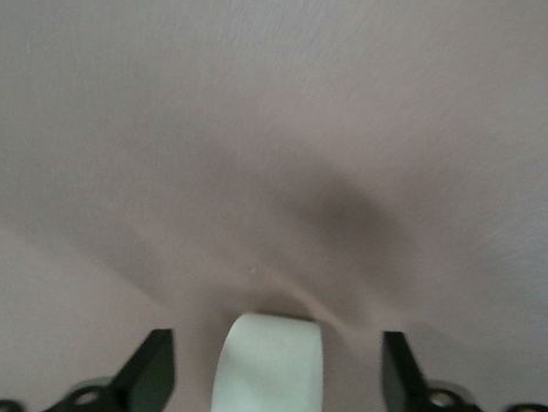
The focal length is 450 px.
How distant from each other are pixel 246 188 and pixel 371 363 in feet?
0.288

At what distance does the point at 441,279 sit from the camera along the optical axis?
0.168 meters

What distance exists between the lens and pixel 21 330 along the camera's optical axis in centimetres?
21.9

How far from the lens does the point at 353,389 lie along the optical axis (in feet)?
0.614

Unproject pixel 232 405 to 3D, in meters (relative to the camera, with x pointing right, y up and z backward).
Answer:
(-0.013, -0.065, -0.149)

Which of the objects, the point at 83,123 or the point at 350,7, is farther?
the point at 83,123

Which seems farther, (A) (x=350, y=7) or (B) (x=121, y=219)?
(B) (x=121, y=219)

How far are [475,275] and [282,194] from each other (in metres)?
0.079

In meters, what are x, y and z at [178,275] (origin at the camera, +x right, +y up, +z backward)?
(-0.040, -0.029, -0.193)

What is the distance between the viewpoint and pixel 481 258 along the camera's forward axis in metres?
0.162

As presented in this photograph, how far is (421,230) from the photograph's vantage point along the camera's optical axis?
165 mm

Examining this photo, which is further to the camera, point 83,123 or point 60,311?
point 60,311

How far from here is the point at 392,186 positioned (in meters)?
0.164

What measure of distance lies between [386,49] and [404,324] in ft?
0.343

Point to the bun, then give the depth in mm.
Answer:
(269,391), 147 mm

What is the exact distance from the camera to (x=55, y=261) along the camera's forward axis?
0.205 m

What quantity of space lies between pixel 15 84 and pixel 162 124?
6.6 cm

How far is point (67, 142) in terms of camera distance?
7.49 inches
